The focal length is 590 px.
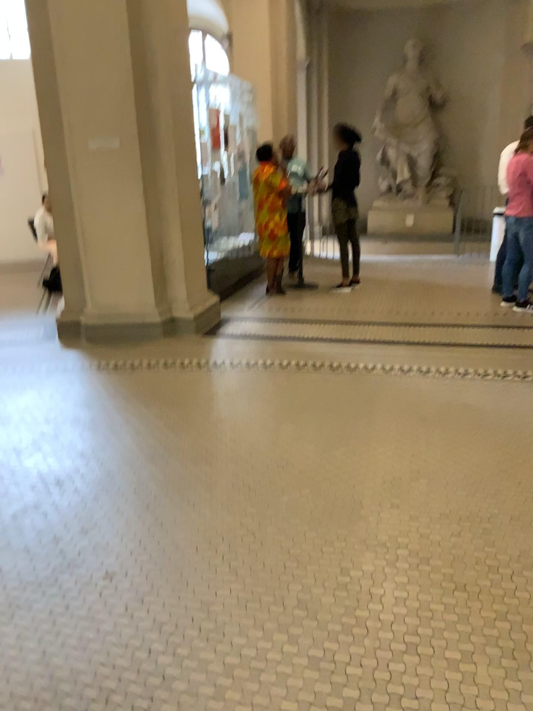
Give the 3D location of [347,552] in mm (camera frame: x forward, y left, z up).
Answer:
(2211, -297, -745)

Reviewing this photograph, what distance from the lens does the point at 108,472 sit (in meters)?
2.86

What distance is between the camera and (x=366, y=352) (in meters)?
4.38

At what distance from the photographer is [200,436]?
321cm

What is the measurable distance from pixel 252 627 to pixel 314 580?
301mm

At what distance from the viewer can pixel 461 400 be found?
3.59 meters

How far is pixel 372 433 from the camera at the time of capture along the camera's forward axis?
3.18 metres

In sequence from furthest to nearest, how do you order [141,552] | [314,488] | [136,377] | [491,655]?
[136,377]
[314,488]
[141,552]
[491,655]

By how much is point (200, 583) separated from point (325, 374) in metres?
2.20

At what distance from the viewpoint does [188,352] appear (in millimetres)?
4633

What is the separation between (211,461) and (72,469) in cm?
68

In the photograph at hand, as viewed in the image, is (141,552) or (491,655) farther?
(141,552)

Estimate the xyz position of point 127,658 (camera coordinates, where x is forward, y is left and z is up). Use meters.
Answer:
(1.76, 0.42, -0.91)

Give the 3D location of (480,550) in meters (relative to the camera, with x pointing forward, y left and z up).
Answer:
(2.20, -0.79, -0.73)

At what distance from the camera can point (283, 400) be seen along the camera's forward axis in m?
3.66

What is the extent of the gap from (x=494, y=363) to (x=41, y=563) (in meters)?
3.10

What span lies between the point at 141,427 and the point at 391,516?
1.55 meters

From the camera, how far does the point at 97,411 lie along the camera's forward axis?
3607 millimetres

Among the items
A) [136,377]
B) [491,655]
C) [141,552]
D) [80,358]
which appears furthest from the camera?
[80,358]

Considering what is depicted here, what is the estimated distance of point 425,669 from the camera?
1.70 m

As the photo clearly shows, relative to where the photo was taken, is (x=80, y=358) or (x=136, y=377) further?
(x=80, y=358)

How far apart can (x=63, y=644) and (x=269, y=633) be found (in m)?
0.64

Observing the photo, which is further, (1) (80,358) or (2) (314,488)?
(1) (80,358)
